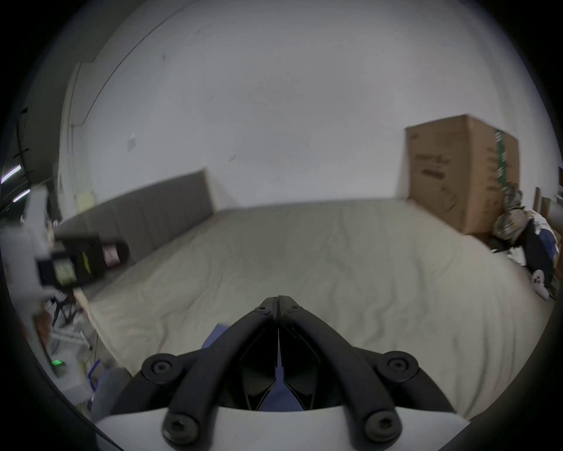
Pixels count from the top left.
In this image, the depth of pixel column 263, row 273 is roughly 18.3 in.
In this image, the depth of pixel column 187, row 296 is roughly 15.5 in.
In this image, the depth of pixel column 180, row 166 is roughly 50.9 in.
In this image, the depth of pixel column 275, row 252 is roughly 22.2 in.
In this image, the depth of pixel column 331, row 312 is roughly 11.8 in.
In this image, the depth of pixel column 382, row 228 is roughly 23.2 in.
